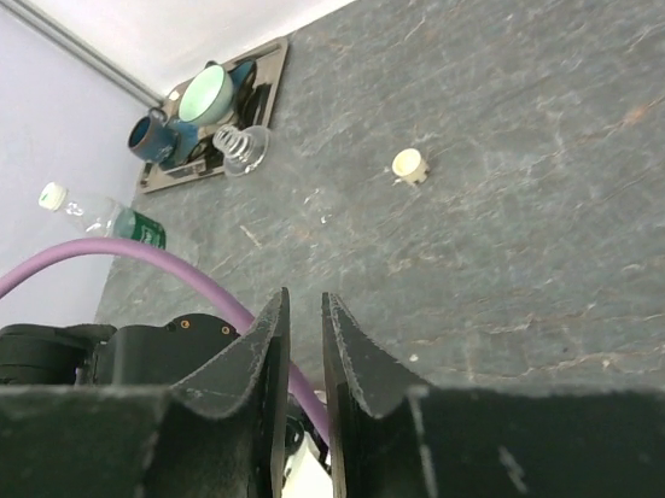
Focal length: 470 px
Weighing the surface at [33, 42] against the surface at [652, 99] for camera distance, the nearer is the surface at [652, 99].
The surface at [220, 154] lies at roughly 784 millimetres from the camera.
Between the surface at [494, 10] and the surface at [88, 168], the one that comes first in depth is the surface at [494, 10].
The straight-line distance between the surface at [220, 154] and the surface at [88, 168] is 342 millimetres.
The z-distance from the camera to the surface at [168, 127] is 876 millimetres.
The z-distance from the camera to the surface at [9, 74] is 825 millimetres.
